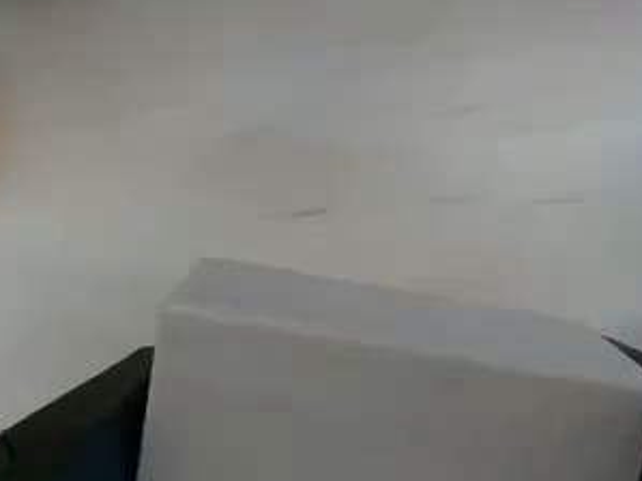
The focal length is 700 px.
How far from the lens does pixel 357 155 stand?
0.486 ft

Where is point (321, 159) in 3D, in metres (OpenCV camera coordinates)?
(0.000, -0.017, 0.147)

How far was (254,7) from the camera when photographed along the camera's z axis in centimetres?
14.3

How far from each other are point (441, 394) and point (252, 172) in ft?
0.26

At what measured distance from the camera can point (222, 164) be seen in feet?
0.48

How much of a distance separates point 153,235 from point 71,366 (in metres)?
0.03

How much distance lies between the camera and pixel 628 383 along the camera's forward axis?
8.2 cm

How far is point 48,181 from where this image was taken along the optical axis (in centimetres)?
14.3

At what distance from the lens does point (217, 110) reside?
0.474ft

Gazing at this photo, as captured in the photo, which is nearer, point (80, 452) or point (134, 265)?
point (80, 452)

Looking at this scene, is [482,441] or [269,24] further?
[269,24]

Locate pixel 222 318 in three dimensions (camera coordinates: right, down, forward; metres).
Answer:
(-0.011, 0.009, 0.079)

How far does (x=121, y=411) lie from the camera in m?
0.08

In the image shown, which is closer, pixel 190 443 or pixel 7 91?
pixel 190 443

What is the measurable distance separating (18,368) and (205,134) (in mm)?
64

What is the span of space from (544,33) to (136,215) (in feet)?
0.31

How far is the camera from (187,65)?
143 mm
